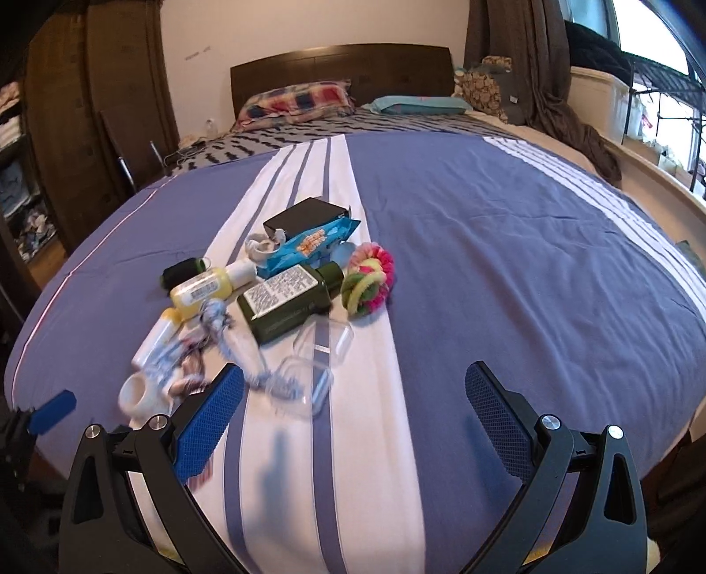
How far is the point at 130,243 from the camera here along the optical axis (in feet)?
1.215

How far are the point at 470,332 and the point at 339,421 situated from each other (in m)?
0.102

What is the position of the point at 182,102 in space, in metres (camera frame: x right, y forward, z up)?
(-1.261, 1.359, 1.402)

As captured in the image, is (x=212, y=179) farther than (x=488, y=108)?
No

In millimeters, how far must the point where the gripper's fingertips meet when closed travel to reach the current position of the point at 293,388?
51

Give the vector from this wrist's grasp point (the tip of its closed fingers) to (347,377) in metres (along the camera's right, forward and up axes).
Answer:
(-0.004, 0.028, -0.015)

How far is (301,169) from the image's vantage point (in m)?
0.505

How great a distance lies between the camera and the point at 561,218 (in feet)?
0.995

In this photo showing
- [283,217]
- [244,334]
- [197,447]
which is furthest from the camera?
[283,217]

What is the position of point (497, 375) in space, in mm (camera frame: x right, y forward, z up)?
(88, 143, -51)

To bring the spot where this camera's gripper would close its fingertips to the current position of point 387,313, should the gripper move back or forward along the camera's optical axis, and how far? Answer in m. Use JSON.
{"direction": "forward", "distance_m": 0.063}

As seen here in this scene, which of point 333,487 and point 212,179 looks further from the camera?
point 212,179

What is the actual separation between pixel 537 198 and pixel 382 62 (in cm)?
159.4

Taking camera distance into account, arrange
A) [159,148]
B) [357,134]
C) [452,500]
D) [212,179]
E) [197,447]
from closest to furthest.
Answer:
[197,447]
[452,500]
[212,179]
[357,134]
[159,148]

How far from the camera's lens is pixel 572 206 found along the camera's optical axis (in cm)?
33.6

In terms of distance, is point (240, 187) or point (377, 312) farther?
point (240, 187)

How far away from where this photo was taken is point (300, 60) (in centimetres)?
124.7

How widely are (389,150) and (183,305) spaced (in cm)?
53.1

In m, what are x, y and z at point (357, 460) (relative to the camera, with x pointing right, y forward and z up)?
(0.003, 0.120, -0.087)

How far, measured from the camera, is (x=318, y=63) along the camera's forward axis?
1268mm

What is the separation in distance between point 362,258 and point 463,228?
130mm

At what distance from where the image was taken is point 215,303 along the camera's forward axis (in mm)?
187

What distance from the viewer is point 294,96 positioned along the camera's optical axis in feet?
3.781

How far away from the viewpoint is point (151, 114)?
1.187 meters

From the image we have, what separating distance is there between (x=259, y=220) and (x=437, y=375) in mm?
301

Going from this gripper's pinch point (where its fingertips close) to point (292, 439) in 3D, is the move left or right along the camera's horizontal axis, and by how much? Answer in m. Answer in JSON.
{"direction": "left", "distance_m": 0.034}

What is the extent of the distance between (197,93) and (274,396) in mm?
2186
